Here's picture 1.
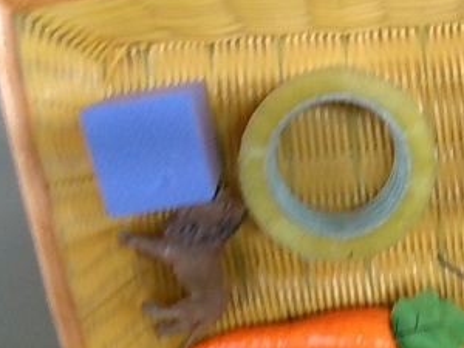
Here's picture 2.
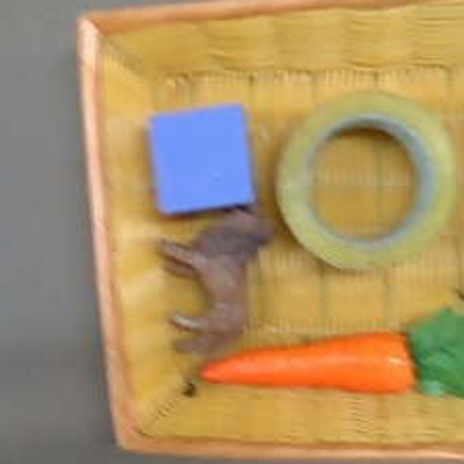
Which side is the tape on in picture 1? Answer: Right.
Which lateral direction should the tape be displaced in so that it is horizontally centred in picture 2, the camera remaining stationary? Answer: Left.
